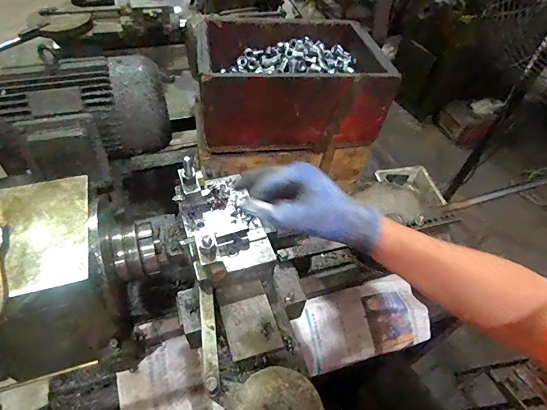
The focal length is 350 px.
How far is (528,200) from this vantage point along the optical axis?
194.8 cm

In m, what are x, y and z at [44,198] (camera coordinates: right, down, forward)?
(-0.270, -0.007, 0.392)

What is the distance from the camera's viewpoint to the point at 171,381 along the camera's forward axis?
0.53 metres

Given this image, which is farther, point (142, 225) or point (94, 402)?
point (94, 402)

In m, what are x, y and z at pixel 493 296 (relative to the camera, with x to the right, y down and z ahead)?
(0.208, 0.087, 0.339)

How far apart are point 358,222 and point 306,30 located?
56.1cm

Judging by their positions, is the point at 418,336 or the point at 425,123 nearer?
the point at 418,336

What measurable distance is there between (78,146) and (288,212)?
42.5cm

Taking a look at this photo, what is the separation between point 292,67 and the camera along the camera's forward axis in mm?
691

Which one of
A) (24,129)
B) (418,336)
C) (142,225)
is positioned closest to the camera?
(142,225)

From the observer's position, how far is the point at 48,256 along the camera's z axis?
34.4 centimetres

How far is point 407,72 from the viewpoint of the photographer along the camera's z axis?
2506 mm

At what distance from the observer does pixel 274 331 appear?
456 millimetres

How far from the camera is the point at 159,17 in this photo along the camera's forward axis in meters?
1.04

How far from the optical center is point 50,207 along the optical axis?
386 mm

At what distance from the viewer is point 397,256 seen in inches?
13.60

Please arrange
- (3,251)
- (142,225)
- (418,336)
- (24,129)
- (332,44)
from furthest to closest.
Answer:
(332,44) → (418,336) → (24,129) → (142,225) → (3,251)

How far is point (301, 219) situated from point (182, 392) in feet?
1.28

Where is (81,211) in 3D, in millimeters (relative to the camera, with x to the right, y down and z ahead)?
(-221, 7, 385)

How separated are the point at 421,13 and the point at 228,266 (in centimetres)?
217.1

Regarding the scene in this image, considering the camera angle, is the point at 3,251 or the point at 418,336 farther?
the point at 418,336

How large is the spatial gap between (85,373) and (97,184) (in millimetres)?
317

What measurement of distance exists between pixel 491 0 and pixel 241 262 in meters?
1.96
